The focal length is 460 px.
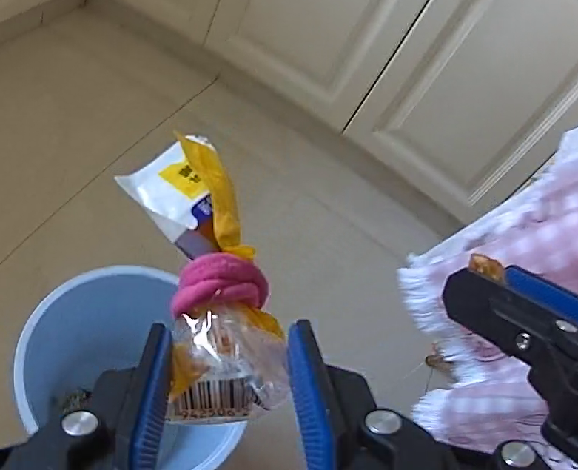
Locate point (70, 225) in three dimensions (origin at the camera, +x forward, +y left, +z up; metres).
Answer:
(0.747, 0.387, 0.016)

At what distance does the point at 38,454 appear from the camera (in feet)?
0.20

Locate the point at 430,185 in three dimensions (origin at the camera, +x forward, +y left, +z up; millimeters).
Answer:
(1058, -342, 116)

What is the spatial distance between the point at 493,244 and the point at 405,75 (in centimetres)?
65.3

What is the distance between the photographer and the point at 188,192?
14.8 cm

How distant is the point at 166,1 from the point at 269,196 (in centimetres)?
56.4

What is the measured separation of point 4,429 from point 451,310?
646 millimetres

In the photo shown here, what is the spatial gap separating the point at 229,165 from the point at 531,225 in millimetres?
715

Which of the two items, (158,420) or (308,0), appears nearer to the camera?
(158,420)

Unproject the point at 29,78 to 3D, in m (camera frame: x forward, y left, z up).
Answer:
(0.887, 0.592, 0.366)

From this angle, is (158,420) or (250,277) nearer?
(158,420)

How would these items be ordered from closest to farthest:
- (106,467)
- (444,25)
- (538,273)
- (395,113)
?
(106,467)
(538,273)
(444,25)
(395,113)

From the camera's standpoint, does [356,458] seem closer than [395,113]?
Yes

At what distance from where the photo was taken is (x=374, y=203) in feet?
3.64

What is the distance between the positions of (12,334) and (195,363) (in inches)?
25.12

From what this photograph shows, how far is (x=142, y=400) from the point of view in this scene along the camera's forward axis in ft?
0.28

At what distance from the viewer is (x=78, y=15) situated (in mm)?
1080

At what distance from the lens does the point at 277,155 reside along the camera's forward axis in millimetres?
1066

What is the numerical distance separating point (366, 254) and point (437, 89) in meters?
0.39

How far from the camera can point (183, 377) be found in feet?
0.39

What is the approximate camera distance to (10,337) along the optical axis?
23.49 inches

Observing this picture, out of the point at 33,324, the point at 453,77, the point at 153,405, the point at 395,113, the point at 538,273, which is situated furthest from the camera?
the point at 395,113

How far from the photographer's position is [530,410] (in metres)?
0.29
